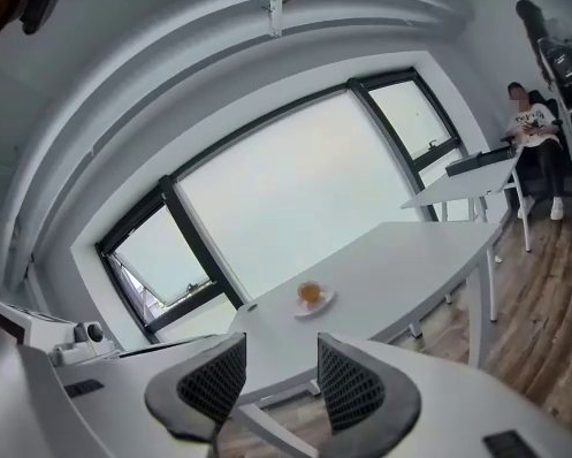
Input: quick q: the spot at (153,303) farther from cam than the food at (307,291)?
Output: Yes
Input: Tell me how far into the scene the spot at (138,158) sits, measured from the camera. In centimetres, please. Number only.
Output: 80.7
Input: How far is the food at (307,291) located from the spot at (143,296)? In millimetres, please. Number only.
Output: 1589
